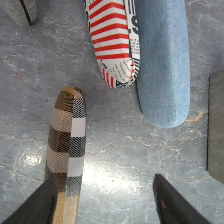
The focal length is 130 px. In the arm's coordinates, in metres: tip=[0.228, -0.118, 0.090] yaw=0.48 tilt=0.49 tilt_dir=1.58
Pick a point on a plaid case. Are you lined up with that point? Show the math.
Plaid case: pixel (67, 135)
Spot straight below the gripper: (88, 147)
Error right in the image ≈ -0.025 m
Error up in the image ≈ 0.030 m
Image right, in the arm's axes = (cos(yaw), sin(yaw)) = (cos(0.48), sin(0.48)) = (0.887, 0.462)
Image up, in the arm's axes = (-sin(yaw), cos(yaw)) = (-0.462, 0.887)
Move = error right * image right + error up * image up = -0.025 * (0.887, 0.462) + 0.030 * (-0.462, 0.887) = (-0.036, 0.015) m
New position = tip + move = (0.228, -0.118) + (-0.036, 0.015) = (0.192, -0.103) m
Length of the move = sqrt((-0.036)^2 + 0.015^2) = 0.039 m
Lined up (within 0.02 m)? 0.039 >= 0.02, so no
